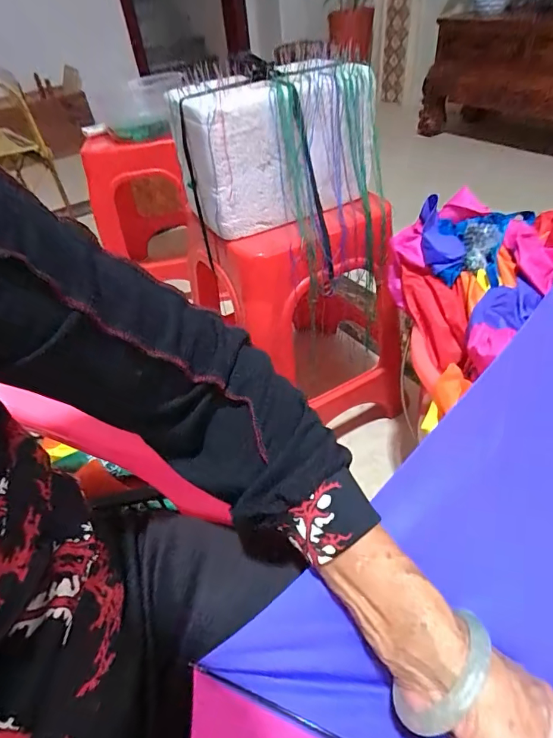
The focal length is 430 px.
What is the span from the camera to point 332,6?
6.880 ft

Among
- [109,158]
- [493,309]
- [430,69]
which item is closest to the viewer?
[493,309]

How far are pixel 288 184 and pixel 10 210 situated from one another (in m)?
0.477

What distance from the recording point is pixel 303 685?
278mm

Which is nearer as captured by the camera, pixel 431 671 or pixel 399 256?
pixel 431 671

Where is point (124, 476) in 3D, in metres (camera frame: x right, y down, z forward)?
(-0.222, 0.157, 0.623)

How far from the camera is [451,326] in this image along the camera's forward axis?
59.5cm

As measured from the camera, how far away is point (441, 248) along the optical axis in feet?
2.003

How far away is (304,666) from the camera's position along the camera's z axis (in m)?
0.280

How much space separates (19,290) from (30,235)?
0.030 metres

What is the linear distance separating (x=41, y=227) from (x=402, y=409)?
807mm

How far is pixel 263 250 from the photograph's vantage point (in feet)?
2.084

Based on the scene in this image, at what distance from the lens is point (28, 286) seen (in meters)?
0.204

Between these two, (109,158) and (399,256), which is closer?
(399,256)

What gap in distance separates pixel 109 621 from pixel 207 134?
532mm

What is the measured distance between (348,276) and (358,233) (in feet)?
0.232

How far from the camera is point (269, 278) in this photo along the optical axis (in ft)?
2.189

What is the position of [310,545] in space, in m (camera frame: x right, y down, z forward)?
(0.021, 0.113, 0.273)

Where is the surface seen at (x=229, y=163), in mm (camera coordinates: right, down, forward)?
(-62, -273, 568)

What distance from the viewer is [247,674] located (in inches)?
10.89

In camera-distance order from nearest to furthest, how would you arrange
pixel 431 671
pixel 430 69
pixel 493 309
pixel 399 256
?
1. pixel 431 671
2. pixel 493 309
3. pixel 399 256
4. pixel 430 69

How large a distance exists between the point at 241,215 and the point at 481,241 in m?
0.349

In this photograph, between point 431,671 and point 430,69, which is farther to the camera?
point 430,69
